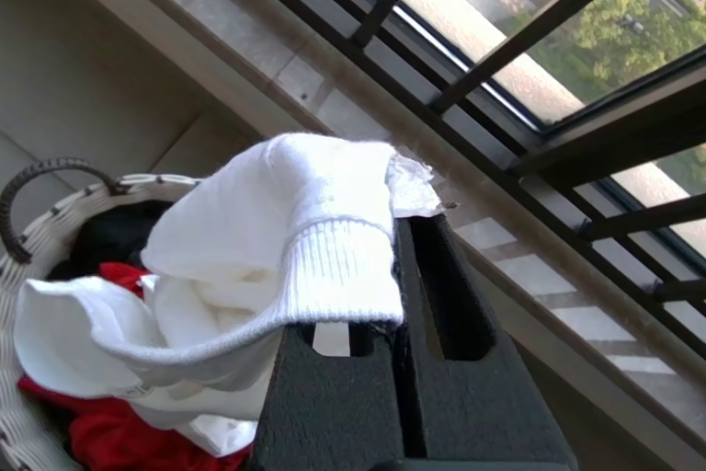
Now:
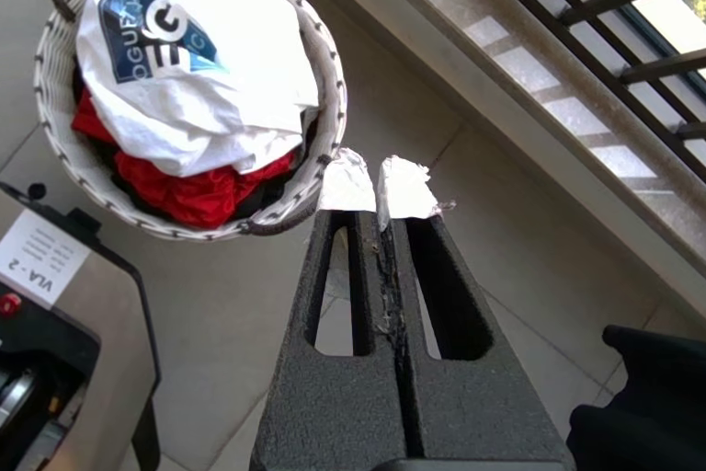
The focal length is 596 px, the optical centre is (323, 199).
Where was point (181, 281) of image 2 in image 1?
out of view
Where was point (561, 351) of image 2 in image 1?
out of view
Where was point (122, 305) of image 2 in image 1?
out of view
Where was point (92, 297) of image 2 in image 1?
out of view
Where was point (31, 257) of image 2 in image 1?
out of view
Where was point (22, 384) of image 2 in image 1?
out of view
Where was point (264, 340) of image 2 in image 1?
out of view
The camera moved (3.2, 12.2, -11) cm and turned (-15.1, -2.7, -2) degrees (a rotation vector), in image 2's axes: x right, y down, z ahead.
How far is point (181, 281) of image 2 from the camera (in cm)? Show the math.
Same point in image 1: out of view, so can't triangulate
Estimated depth ≈ 124.3 cm
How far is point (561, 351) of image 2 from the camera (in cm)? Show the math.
Same point in image 1: out of view, so can't triangulate
Estimated depth ≈ 138.1 cm
